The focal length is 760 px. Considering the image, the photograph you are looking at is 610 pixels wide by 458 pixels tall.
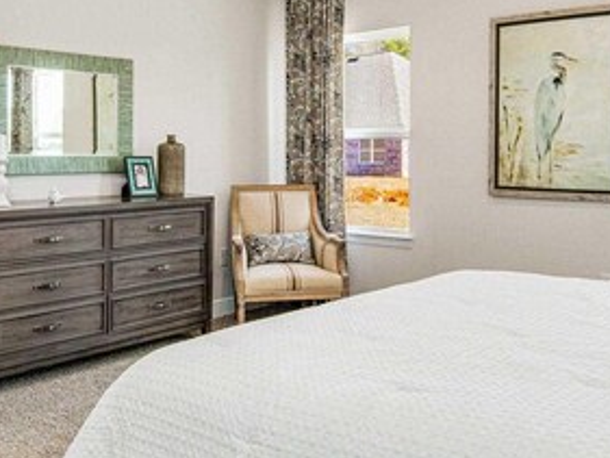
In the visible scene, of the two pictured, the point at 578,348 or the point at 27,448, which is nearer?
the point at 578,348

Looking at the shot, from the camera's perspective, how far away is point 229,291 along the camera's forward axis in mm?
5592

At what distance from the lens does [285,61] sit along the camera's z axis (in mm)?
5768

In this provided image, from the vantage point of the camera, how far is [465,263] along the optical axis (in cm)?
495

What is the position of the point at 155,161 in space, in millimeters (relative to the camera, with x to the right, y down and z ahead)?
(-983, -444, 4863)

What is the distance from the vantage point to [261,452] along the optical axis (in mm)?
1564

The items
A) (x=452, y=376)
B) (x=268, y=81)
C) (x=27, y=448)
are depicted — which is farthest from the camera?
(x=268, y=81)

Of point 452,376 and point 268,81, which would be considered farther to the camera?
point 268,81

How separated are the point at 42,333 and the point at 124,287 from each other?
1.85 feet

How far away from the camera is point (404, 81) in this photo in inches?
208

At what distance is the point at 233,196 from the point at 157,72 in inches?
38.9

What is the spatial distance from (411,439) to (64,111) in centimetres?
356

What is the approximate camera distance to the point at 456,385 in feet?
5.65

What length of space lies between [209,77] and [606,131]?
2639 millimetres

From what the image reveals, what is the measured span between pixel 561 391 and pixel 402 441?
1.44 ft

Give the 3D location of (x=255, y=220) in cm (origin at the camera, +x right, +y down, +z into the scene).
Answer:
(-35, -7, 519)

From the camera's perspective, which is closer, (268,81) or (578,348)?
(578,348)

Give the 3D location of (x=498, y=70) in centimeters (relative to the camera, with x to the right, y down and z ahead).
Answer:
(119, -99, 471)

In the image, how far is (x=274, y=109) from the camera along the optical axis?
230 inches

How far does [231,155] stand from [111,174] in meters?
1.09

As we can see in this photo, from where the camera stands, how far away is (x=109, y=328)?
4.21 metres

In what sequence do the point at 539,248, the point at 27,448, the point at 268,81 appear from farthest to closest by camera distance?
the point at 268,81
the point at 539,248
the point at 27,448

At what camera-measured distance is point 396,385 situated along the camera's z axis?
1716mm
